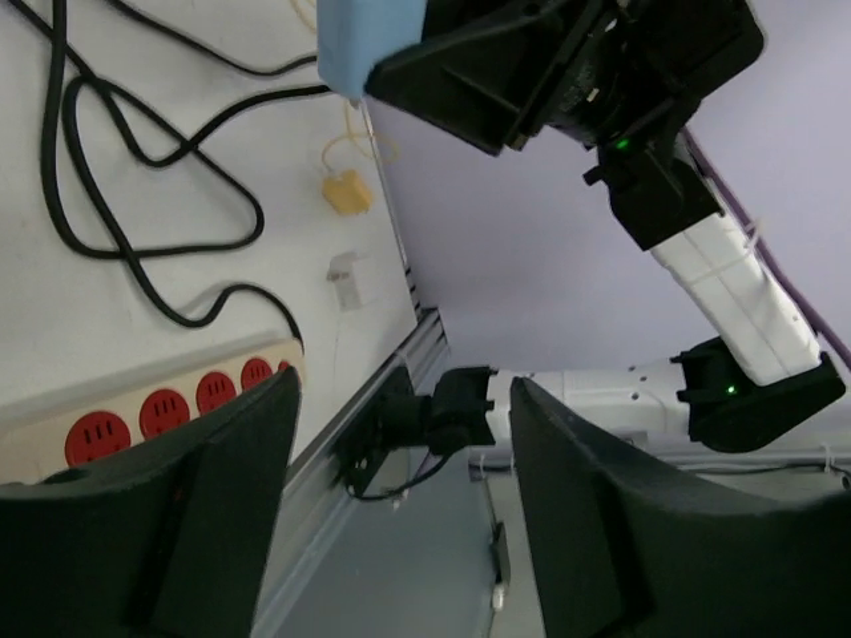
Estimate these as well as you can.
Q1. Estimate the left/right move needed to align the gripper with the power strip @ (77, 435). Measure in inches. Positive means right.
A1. -7

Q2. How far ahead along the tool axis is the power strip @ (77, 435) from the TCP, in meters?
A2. 0.04

